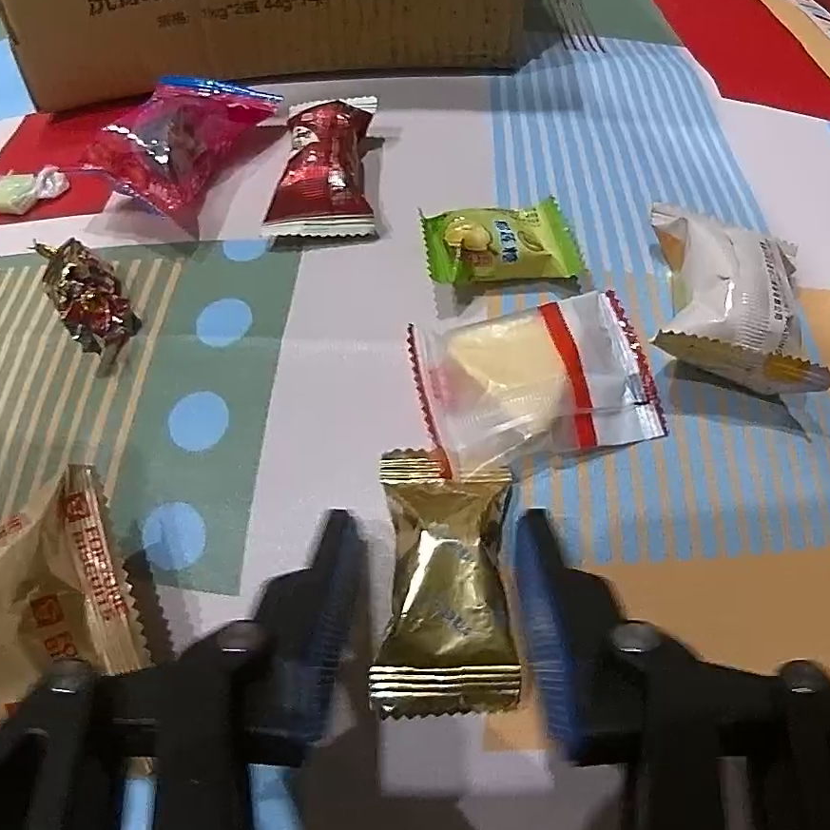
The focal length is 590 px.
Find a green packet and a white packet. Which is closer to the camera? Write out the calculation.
Green packet: at (499, 242), depth ≈ 15.5 cm
White packet: at (737, 304), depth ≈ 12.6 cm
Compare the depths: 12.6 < 15.5
Closer to the camera: white packet
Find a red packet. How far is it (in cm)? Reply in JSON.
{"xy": [325, 171], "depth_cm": 16.7}
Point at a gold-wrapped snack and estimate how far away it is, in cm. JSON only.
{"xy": [449, 594], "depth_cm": 11.0}
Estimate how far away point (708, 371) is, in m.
0.140
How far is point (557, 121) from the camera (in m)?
0.209
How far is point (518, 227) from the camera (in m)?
0.160
